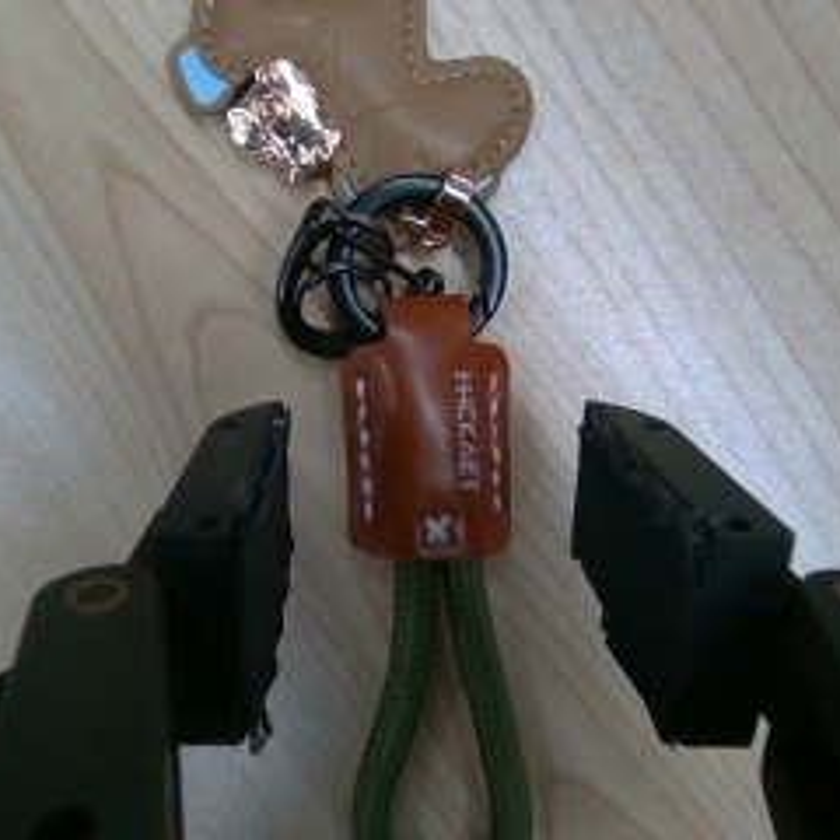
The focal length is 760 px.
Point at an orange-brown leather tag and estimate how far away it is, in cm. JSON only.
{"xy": [425, 379], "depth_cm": 11.3}
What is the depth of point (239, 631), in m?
0.07
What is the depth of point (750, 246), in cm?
12.3
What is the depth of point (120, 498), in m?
0.13
